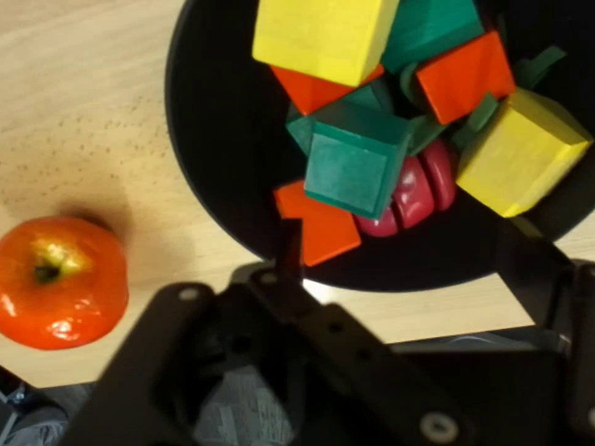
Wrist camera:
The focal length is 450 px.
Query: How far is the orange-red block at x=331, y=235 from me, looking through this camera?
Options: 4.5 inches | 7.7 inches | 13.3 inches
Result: 7.7 inches
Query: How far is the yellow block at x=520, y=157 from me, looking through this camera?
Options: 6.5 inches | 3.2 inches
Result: 6.5 inches
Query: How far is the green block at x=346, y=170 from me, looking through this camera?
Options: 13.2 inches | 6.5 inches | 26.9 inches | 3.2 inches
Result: 6.5 inches
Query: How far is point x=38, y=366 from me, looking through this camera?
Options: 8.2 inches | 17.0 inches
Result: 17.0 inches
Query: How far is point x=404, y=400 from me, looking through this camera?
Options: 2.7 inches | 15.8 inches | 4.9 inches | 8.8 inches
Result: 2.7 inches
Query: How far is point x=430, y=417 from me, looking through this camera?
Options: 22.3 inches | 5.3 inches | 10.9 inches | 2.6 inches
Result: 2.6 inches
